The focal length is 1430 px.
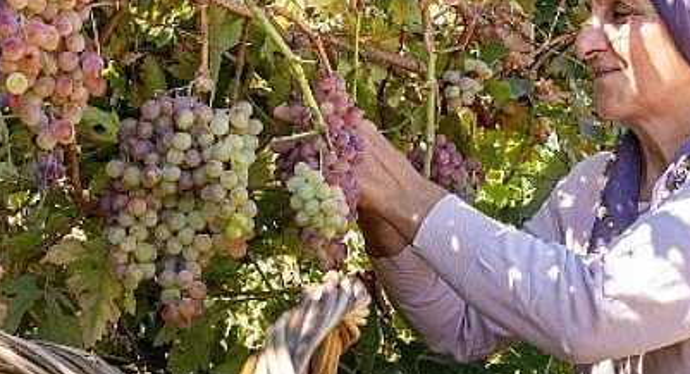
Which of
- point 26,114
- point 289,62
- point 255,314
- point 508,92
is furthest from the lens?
point 255,314

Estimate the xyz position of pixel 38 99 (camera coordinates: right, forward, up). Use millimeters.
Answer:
(-327, 1519, 94)

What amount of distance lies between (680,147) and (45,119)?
1.00m

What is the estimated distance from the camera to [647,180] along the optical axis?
7.37 ft

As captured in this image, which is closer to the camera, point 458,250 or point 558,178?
point 458,250

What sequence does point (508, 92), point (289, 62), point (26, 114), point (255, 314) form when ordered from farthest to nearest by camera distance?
point (255, 314)
point (508, 92)
point (289, 62)
point (26, 114)

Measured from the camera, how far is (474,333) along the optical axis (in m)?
2.31

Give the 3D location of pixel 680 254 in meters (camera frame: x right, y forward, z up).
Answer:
(0.43, 1.83, -0.09)

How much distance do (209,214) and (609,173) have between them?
0.86m

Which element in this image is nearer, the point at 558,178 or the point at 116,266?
the point at 116,266

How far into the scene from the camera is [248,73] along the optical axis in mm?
2047

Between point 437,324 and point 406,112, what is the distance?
1.12 feet

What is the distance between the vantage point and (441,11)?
95.2 inches

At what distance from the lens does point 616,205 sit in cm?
222

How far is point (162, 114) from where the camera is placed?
1711mm

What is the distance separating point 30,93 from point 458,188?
83cm

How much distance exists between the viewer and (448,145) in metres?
2.15

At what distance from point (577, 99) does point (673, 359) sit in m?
0.59

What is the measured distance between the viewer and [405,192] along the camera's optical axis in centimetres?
199

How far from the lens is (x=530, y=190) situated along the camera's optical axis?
3021mm

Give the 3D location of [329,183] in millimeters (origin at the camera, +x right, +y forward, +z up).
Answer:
(-20, 1826, 4)

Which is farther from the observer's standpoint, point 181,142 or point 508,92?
point 508,92

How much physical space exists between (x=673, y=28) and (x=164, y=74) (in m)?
0.73
